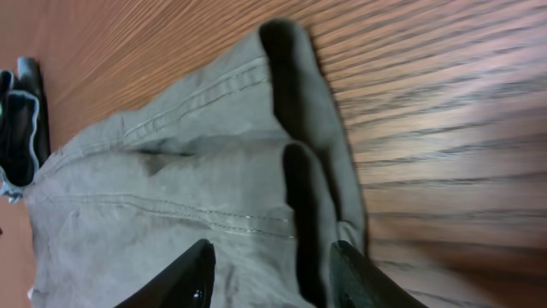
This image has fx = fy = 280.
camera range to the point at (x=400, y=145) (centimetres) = 10.2
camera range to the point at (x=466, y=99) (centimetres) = 8.9
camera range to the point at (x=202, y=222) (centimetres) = 15.6
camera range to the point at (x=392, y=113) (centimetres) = 10.4
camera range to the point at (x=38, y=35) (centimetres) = 49.6
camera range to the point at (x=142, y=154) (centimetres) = 20.3
